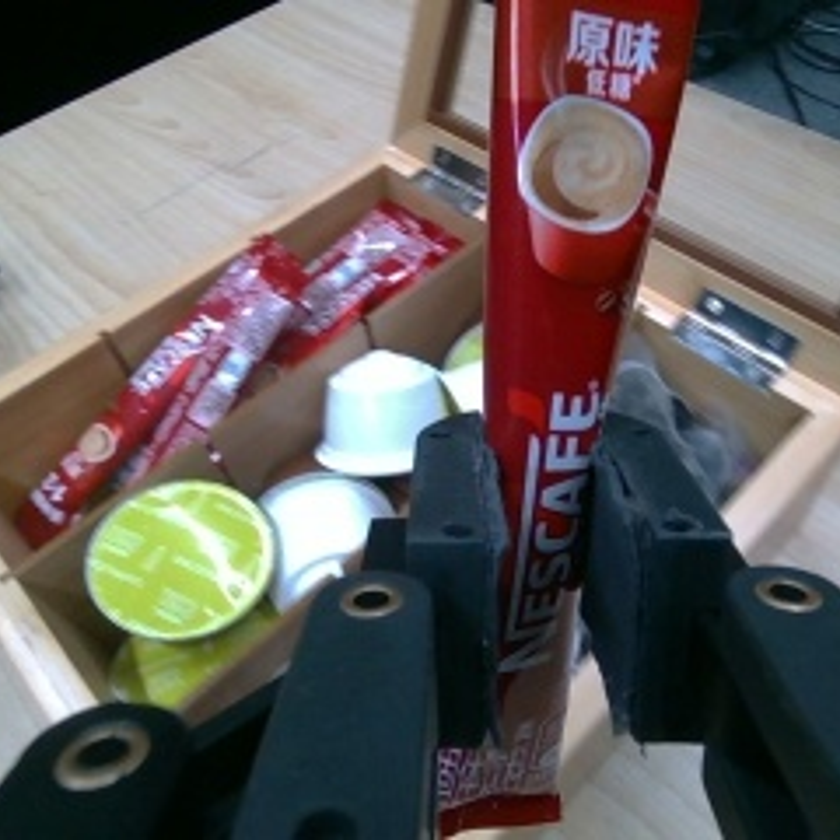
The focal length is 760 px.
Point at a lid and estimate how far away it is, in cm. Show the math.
Position in the image: (183, 540)
Opposite edges: (89, 560), (271, 560)
Span in the image = 271 - 89 = 182 px
Actual span ~ 5.2 cm
Distance = focal length * actual span / span in the image = 760 * 5.2 / 182 = 21.7 cm
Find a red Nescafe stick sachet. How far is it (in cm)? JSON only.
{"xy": [589, 54], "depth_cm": 6.8}
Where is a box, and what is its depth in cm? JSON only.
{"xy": [782, 341], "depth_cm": 24.9}
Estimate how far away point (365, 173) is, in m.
0.327
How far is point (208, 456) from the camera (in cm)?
25.2
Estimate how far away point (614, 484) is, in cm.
8.4
